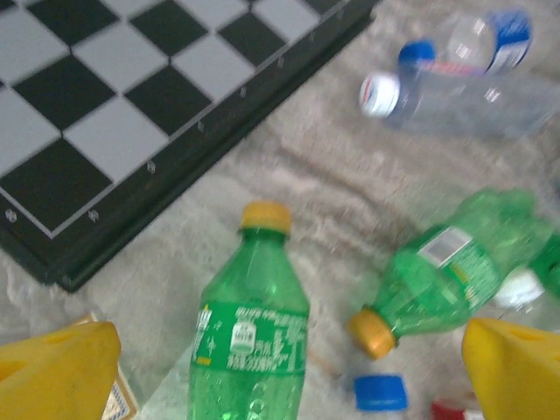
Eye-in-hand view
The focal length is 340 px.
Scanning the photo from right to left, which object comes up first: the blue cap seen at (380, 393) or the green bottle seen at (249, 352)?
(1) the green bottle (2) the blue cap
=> (2)
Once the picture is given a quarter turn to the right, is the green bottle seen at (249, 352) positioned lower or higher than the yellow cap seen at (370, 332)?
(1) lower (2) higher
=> (2)
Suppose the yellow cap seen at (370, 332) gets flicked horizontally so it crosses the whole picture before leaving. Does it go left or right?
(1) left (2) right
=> (1)
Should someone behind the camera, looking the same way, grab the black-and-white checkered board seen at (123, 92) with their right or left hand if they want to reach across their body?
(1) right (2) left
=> (1)
